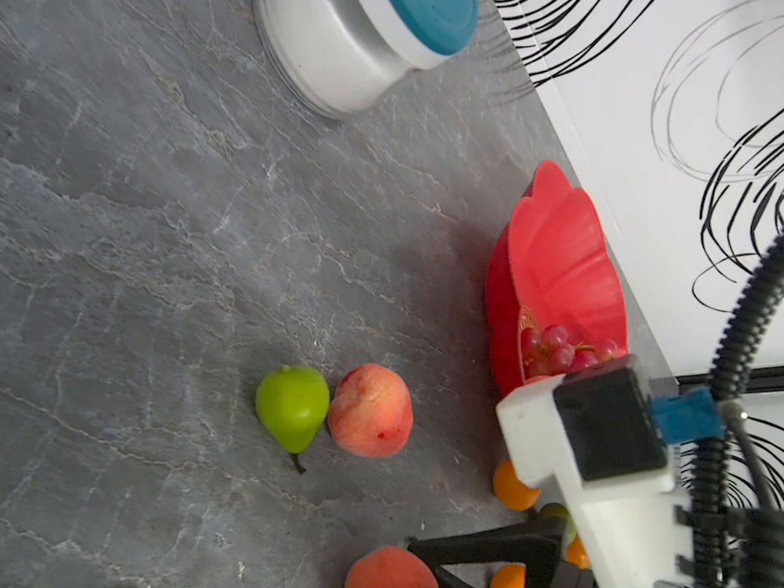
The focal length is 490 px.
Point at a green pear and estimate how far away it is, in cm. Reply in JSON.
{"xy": [292, 392], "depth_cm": 19.7}
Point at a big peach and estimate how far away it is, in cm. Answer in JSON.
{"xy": [370, 410], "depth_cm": 22.1}
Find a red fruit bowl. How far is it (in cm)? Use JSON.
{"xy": [554, 280], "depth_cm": 46.3}
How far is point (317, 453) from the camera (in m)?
0.24
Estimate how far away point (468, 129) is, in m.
0.40
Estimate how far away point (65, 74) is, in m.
0.17
